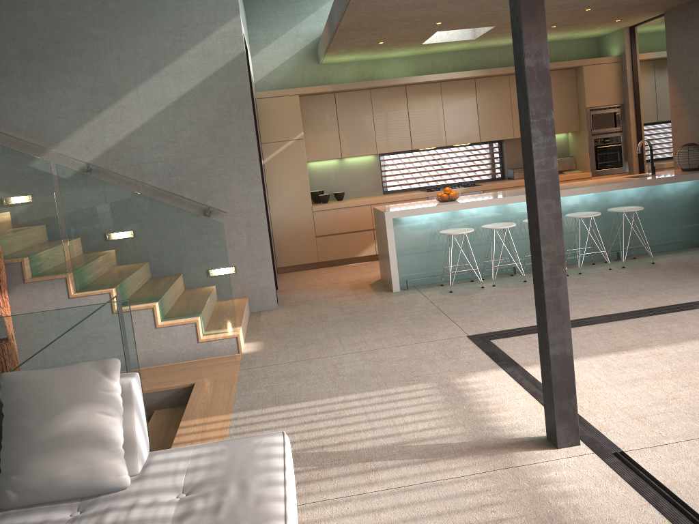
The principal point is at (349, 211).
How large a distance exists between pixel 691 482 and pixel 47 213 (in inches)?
186

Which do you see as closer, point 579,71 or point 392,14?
point 392,14

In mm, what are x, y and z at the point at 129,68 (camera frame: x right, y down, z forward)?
(-2253, -1463, 6175)

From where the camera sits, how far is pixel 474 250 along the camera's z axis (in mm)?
6941

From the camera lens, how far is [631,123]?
8892 mm

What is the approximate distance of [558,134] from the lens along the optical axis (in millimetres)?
9549

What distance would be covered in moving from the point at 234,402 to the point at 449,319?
2174 mm

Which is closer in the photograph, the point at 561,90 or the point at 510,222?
the point at 510,222

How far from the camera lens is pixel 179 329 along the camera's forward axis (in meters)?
5.04

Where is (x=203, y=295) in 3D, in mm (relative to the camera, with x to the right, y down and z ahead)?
(-1245, 712, 5127)

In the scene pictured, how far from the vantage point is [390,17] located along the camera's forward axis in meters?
6.35

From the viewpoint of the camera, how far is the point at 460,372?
163 inches

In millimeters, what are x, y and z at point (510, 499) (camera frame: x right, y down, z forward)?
(700, 1256, 2626)

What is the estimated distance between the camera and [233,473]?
2329 millimetres

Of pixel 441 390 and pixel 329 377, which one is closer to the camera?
pixel 441 390

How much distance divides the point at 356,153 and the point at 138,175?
345cm

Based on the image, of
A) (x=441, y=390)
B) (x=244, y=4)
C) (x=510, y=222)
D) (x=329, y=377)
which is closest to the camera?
(x=441, y=390)

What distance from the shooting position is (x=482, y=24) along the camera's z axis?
289 inches

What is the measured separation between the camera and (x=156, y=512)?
2114 mm

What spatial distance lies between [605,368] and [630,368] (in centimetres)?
15

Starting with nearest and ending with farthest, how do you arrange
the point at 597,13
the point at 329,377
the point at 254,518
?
the point at 254,518, the point at 329,377, the point at 597,13

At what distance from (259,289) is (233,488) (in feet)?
14.2

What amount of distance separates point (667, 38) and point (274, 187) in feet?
18.3
